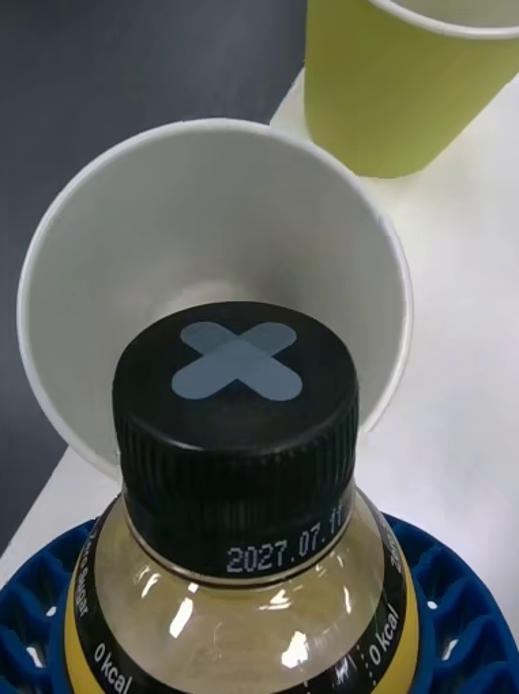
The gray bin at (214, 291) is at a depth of 51.3 cm.
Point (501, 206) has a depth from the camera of 54.2 cm.
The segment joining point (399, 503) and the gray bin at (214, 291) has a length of 26.1 cm.
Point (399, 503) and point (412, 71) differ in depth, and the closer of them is point (412, 71).
